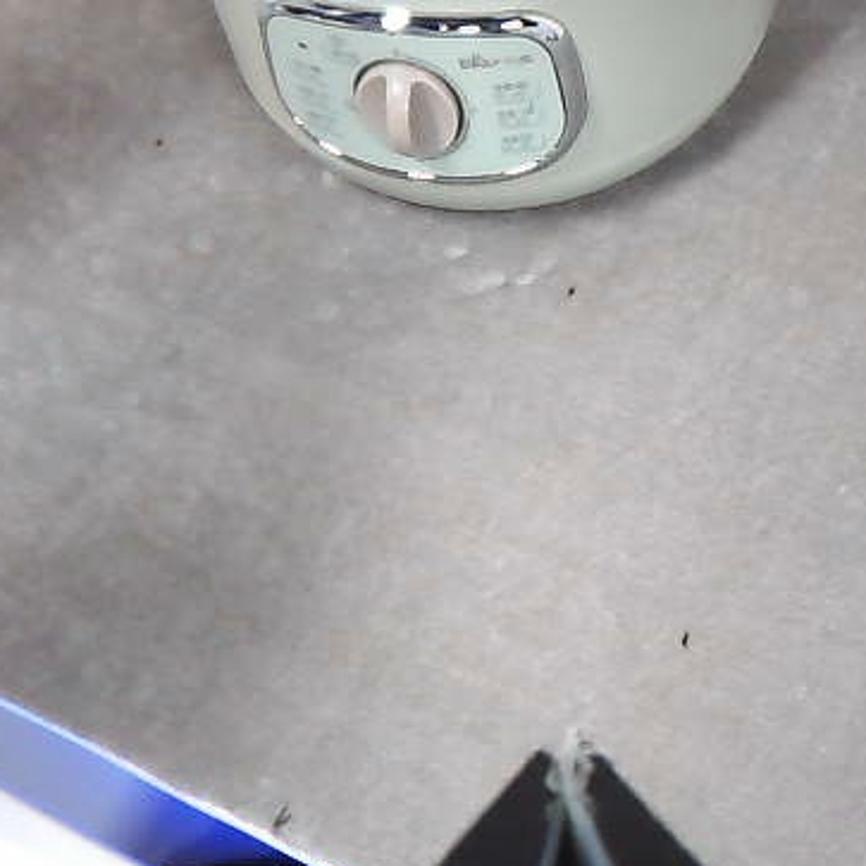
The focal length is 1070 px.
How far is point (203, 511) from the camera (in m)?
0.437
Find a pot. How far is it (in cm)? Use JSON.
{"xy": [485, 99], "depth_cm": 39.0}
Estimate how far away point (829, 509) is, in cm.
42.0
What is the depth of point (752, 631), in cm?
40.4
